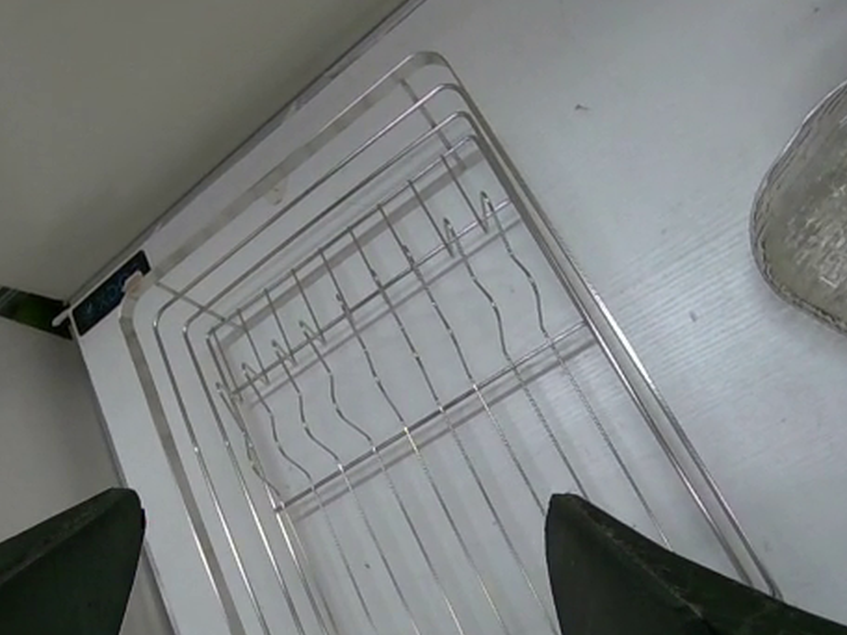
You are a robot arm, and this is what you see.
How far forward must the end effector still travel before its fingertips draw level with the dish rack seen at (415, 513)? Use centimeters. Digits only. 22
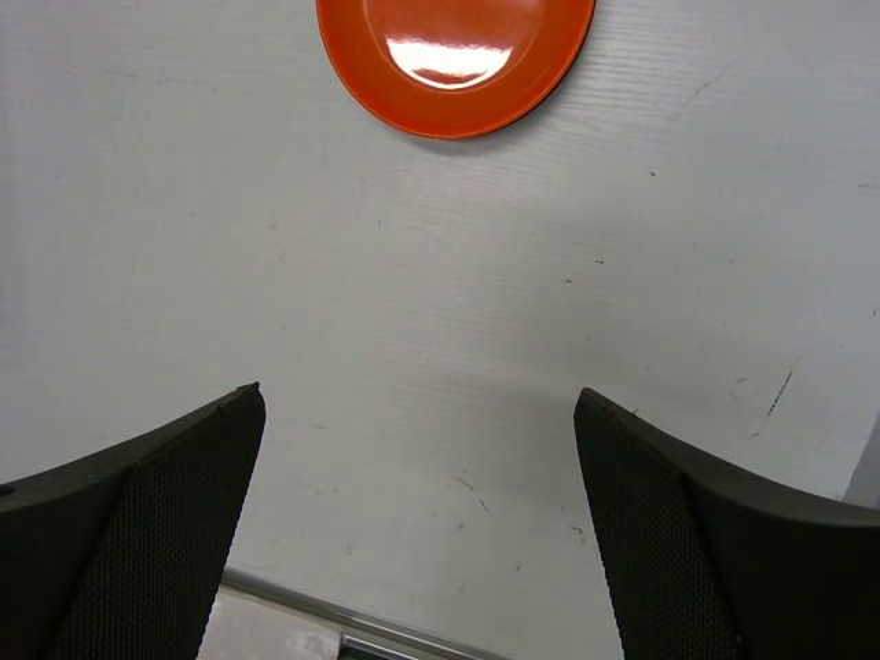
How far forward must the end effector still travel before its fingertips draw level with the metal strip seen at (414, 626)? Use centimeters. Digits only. 1
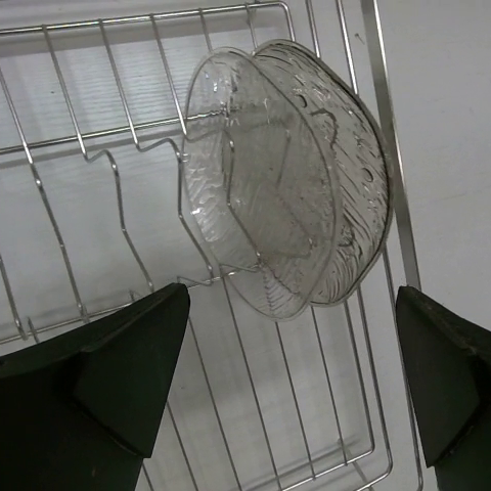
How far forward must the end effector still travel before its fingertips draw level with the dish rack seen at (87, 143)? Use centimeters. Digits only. 14
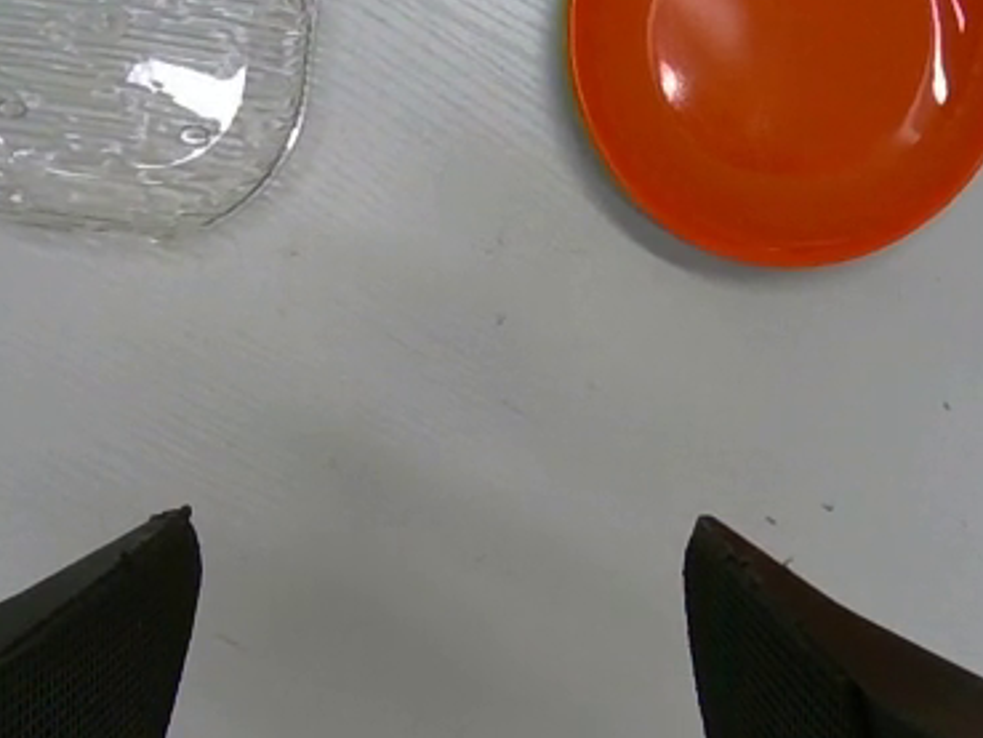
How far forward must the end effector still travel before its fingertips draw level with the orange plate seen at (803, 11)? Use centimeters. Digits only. 24
